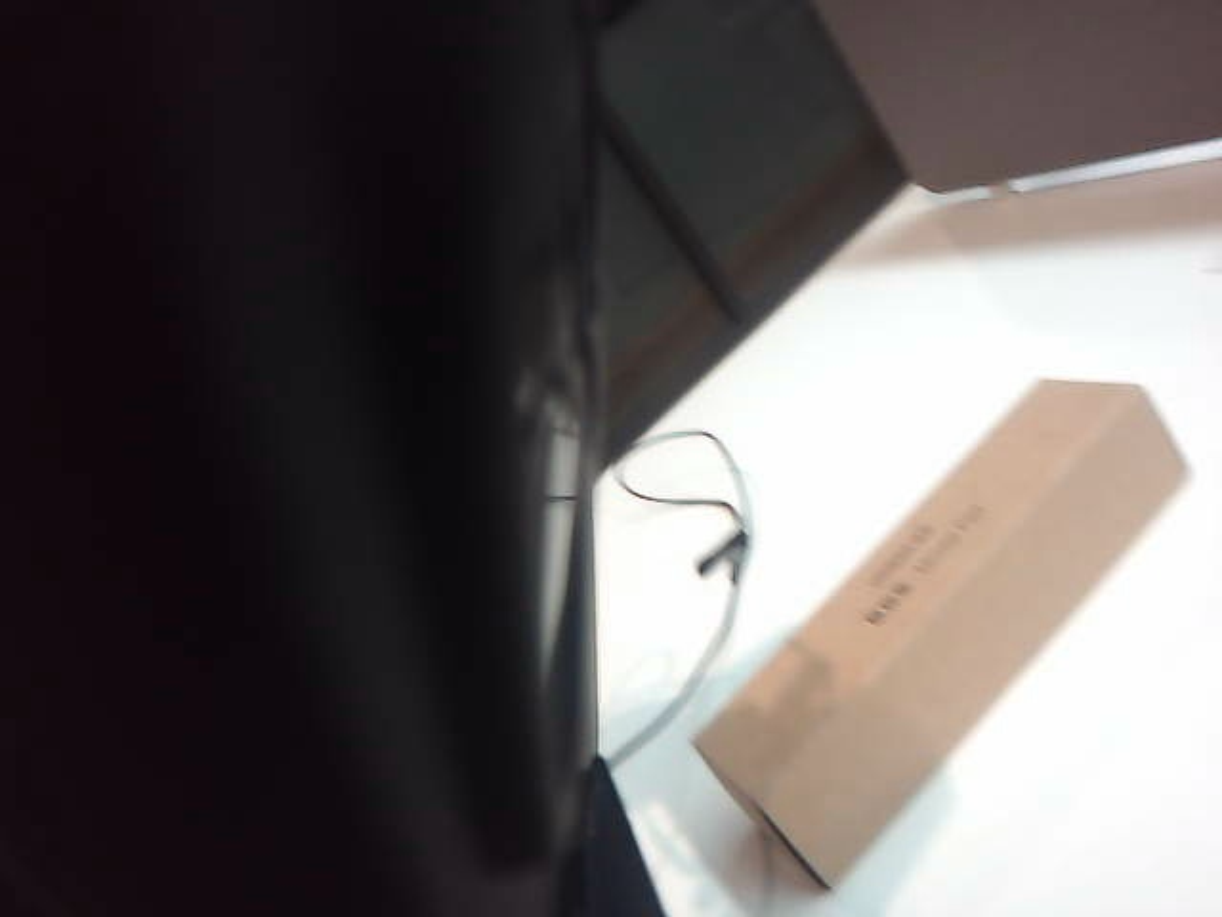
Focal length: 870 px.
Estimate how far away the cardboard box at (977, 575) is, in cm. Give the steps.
Actual size ≈ 28.7 cm
Edge pixels: (758, 820), (1142, 391)
Size in pixels = √((1142 − 758)² + (820 − 391)²) = 576 px
Depth = focal length × actual size ÷ size in pixels = 870 × 28.7 ÷ 576 = 43.3 cm
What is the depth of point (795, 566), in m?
0.626
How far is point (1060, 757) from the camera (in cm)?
39.0
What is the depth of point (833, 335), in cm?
90.2
